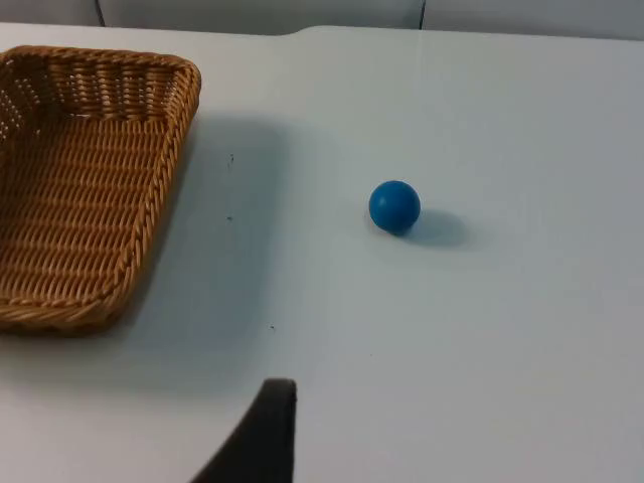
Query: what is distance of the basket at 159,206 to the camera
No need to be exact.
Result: 44 cm
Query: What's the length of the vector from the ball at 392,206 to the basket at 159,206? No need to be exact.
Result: 18 cm
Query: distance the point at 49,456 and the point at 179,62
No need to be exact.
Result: 33 cm
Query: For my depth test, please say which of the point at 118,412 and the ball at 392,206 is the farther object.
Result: the ball at 392,206
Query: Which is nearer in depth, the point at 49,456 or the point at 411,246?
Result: the point at 49,456
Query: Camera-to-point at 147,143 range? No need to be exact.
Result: 56 cm
